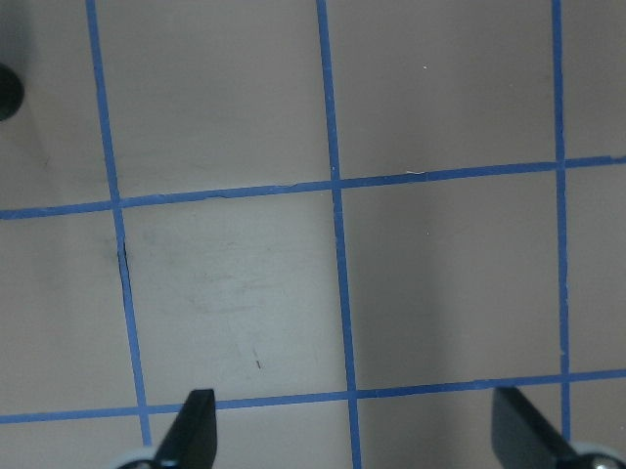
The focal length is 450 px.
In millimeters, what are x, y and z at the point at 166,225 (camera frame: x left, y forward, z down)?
(165, 496, -9)

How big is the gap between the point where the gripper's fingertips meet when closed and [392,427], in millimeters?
399

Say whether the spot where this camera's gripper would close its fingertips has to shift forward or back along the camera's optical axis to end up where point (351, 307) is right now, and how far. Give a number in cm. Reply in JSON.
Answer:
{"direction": "forward", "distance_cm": 34.2}

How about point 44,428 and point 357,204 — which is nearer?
point 357,204

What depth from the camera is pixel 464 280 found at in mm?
498

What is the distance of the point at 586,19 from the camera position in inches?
18.40

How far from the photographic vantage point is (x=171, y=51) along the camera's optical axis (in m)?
0.476

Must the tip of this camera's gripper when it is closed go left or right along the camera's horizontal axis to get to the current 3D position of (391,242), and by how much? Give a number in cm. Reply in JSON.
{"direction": "right", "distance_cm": 7.0}

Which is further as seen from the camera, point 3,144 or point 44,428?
point 44,428

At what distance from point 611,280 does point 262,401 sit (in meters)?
0.411

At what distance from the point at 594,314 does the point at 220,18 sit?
0.516 meters

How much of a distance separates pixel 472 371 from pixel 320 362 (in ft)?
0.563

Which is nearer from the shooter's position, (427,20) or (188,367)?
(427,20)

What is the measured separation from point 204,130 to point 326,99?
13.4cm

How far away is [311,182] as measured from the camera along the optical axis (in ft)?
1.604

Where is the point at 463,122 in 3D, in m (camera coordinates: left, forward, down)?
(-0.155, 0.480, -0.118)

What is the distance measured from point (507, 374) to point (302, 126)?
358 mm

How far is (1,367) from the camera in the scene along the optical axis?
0.516 m

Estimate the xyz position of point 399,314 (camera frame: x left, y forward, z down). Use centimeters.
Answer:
(-9.1, 50.2, 9.0)

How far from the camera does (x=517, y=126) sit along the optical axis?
18.89 inches

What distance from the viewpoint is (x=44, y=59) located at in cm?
47.9

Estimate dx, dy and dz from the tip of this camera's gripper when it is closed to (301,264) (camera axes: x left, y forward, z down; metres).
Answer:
(0.029, 0.338, -0.025)

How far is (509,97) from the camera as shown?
0.477 m

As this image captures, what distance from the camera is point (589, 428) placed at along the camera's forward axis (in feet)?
1.685

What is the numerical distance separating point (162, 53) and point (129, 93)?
0.182 ft
